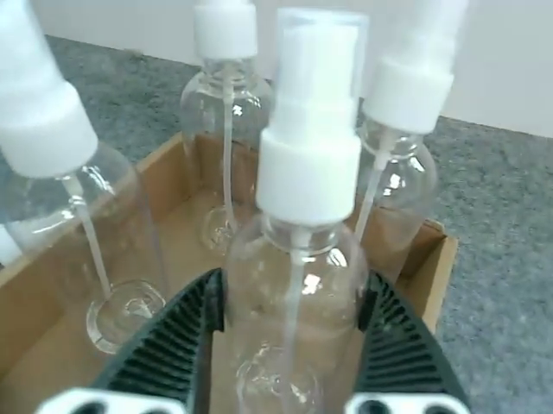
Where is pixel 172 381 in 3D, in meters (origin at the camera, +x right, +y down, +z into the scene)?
(-0.023, 0.035, 0.078)

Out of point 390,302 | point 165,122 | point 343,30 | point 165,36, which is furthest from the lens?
point 165,36

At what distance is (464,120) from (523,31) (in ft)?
0.236

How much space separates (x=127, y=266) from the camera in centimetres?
13.6

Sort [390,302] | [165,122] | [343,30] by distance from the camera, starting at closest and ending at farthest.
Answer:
[343,30] < [390,302] < [165,122]

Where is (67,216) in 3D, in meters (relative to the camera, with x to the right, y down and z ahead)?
(-0.062, 0.003, 0.110)

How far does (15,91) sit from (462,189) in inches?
9.61

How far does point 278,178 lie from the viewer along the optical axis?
8.1 centimetres

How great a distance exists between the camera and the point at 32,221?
107mm

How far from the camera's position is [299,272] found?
93 mm

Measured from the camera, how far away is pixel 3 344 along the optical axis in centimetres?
15.3

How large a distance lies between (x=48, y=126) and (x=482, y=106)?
0.973ft

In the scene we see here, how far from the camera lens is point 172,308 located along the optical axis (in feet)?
0.311

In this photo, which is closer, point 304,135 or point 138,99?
point 304,135

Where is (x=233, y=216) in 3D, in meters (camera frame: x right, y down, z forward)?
(-0.027, 0.005, 0.200)

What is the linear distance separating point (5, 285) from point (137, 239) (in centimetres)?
6.0

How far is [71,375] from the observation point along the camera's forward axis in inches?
6.50

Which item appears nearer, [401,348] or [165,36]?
[401,348]

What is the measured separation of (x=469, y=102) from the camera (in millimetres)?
299

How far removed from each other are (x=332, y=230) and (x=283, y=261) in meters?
0.014

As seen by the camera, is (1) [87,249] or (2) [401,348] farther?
(1) [87,249]

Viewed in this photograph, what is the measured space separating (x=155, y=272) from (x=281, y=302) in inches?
3.00

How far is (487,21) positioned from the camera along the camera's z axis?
0.261 meters
